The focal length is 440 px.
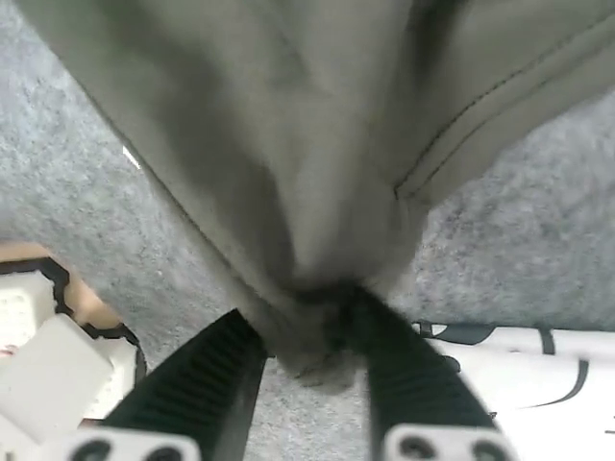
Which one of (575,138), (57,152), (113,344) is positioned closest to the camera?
(575,138)

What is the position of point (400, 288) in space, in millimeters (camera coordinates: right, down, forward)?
(42, 27, 191)

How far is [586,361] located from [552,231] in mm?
54

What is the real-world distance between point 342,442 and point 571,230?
0.568ft

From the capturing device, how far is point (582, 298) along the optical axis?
18.1cm

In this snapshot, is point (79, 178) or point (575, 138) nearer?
point (575, 138)

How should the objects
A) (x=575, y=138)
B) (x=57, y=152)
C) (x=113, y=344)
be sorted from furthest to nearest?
(x=113, y=344)
(x=57, y=152)
(x=575, y=138)

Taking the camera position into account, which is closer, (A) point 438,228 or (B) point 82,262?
(A) point 438,228

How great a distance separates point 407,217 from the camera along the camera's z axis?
0.497 feet

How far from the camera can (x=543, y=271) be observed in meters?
0.178

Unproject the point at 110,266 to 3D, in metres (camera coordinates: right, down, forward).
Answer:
(-0.094, 0.019, 0.211)

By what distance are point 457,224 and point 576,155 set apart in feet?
0.151

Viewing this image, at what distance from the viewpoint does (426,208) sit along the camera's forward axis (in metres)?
0.149

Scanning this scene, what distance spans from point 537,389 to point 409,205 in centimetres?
9.7

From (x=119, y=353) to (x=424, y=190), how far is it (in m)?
0.192

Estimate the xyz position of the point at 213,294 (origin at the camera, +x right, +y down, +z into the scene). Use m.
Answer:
(-0.044, 0.032, 0.211)

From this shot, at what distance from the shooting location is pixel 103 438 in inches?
2.85

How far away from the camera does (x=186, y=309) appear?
21.8cm

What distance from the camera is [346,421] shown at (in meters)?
0.244

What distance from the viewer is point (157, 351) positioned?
0.237 meters

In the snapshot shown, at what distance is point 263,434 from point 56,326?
0.133 m

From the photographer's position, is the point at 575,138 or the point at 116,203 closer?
the point at 575,138

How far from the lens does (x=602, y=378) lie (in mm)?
169
